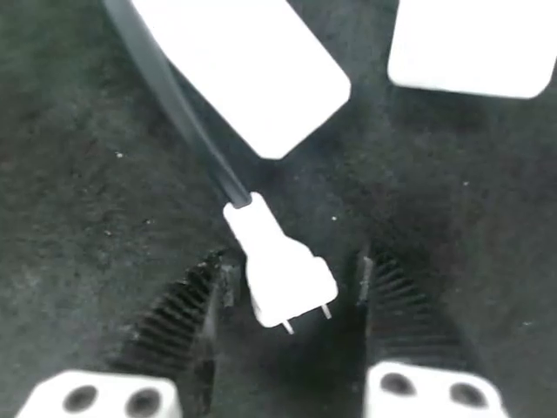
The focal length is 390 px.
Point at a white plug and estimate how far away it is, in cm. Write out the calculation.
Pixel: (291, 282)
Endpoints: (251, 193), (302, 314)
Apparent size = √((302 - 251)² + (314 - 193)²) = 131 px
Real size ≈ 3.8 cm
Distance from the camera = focal length · real size / apparent size = 390 · 3.8 / 131 = 11.3 cm
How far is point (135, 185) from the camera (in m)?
0.104
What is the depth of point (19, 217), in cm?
10.3
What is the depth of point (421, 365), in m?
0.081
